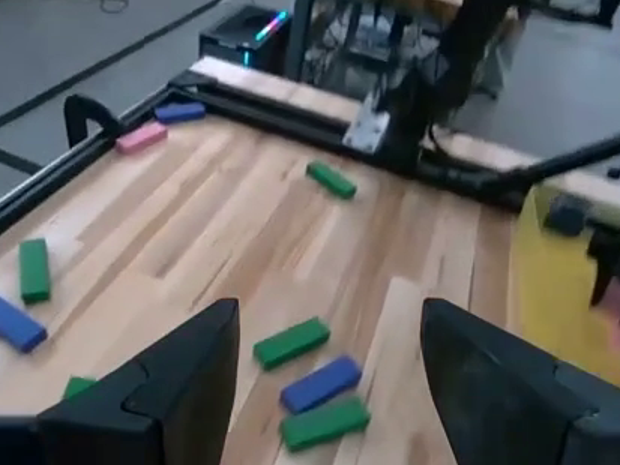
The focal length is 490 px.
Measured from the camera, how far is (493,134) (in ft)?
8.627

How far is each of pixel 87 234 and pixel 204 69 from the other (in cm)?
43.6

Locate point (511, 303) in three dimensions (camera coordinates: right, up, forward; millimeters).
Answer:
(229, -82, 563)

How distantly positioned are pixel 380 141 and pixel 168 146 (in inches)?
12.17

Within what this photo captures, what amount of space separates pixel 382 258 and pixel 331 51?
223.5cm

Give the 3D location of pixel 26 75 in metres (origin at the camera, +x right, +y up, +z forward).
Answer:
(-1.464, 0.809, 2.442)

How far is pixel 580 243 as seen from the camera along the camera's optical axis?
66.0cm

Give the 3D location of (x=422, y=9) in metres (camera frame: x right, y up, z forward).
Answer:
(0.348, 0.692, 1.525)

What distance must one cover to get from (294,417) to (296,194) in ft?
1.053

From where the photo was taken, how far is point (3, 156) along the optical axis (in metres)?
1.953

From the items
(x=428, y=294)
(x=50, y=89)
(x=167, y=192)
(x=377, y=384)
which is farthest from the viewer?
(x=50, y=89)

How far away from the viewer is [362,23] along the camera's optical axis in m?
2.952

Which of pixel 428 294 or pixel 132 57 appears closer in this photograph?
pixel 428 294

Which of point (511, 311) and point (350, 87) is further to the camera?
point (350, 87)

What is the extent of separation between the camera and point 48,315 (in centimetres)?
44.7

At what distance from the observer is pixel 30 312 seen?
1.459 feet

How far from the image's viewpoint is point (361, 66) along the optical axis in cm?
268.0

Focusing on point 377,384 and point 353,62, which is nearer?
point 377,384

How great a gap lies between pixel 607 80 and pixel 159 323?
3913 millimetres

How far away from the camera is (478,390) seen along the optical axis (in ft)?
0.267

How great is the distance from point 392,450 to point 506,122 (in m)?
2.681

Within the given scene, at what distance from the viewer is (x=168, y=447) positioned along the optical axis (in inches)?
2.37

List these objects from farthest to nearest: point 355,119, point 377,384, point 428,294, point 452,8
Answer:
point 452,8, point 355,119, point 428,294, point 377,384
